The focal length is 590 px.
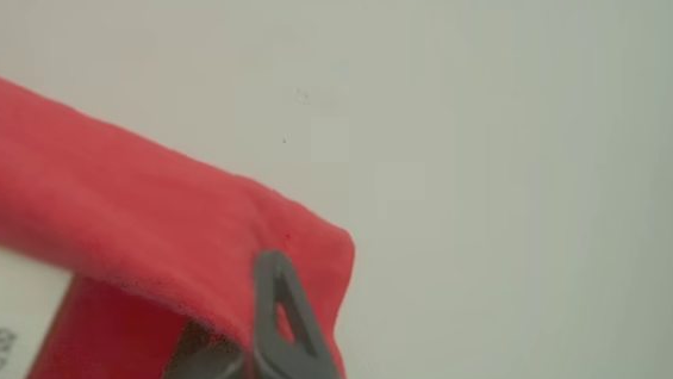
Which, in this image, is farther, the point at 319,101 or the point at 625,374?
the point at 625,374

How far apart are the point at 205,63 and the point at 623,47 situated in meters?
0.222

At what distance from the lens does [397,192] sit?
1.024 feet

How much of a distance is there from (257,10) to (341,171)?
0.345 feet

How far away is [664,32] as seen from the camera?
1.073 ft

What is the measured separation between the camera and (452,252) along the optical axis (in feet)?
1.061

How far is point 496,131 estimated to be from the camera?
1.047ft

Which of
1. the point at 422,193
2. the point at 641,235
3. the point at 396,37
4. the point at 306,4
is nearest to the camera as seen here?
the point at 306,4

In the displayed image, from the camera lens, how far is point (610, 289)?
34.5 centimetres

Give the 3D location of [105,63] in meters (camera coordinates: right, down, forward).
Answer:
(-0.088, -0.048, 0.220)

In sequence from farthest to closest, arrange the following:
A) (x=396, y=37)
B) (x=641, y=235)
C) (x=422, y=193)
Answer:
(x=641, y=235) → (x=422, y=193) → (x=396, y=37)

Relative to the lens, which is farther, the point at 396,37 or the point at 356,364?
the point at 356,364

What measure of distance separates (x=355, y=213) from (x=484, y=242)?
0.075 meters

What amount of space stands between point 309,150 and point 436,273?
0.324 ft

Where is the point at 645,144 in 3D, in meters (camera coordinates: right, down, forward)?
(0.168, -0.024, 0.340)

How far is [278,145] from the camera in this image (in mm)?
291

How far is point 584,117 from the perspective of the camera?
0.330 meters

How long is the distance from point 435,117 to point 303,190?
0.077 meters

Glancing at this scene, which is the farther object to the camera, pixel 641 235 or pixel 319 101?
pixel 641 235

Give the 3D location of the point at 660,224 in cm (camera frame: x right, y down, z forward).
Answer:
(18.3, 2.1, 34.8)

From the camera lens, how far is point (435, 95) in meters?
0.307

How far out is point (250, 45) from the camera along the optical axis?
0.233 m
